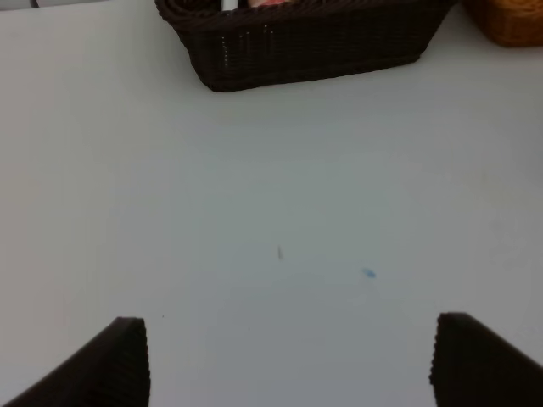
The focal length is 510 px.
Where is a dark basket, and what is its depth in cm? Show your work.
Location: (305, 47)
Endpoints: (184, 46), (427, 46)
Span in the image = 427 - 184 = 243 px
Actual span ≈ 25.0 cm
Depth = focal length · actual span / span in the image = 510 · 25.0 / 243 = 52.5 cm
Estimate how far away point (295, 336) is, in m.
0.381
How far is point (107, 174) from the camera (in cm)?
47.2
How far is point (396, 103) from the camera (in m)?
0.541
